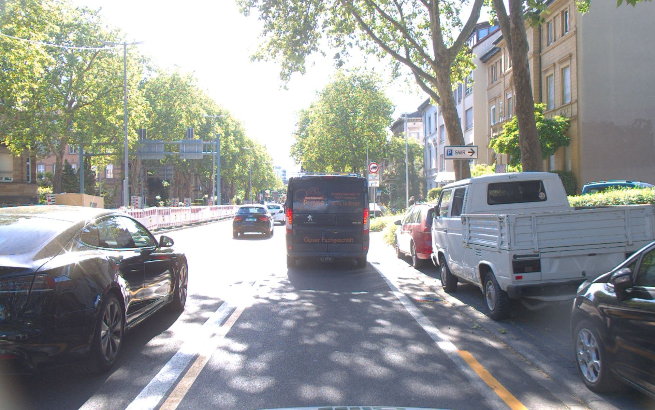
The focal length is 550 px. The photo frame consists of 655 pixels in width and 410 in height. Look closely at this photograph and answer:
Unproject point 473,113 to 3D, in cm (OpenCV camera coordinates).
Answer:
(1125, -667, 4401)

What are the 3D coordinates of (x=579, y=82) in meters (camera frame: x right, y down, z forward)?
(12.92, -5.92, 28.87)

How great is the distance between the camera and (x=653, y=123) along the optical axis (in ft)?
94.2

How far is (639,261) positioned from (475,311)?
3900mm

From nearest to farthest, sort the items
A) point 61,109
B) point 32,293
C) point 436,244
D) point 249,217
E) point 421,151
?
point 32,293, point 436,244, point 249,217, point 61,109, point 421,151

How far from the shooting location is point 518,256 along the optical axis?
6447 mm

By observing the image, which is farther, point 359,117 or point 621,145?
point 359,117

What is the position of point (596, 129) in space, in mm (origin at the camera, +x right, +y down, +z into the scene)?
(13682, -3554, 28627)

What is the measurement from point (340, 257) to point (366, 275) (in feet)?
3.50

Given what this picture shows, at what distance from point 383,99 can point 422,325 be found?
6512 centimetres

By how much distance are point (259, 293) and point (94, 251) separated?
14.7ft

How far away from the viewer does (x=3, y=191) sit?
158 feet

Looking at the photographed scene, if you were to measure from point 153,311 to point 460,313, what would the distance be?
421 cm

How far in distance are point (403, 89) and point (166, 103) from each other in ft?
141

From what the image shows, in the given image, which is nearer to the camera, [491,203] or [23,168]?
[491,203]

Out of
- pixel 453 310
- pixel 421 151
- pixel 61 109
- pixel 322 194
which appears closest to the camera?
pixel 453 310

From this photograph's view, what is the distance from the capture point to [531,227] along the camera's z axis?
6.51 m

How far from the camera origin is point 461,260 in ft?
28.4

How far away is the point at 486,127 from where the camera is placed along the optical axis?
144 ft

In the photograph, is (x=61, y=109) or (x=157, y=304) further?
(x=61, y=109)

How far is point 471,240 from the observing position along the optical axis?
317 inches

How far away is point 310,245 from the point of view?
41.6ft

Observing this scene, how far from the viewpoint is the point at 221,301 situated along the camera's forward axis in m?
8.59
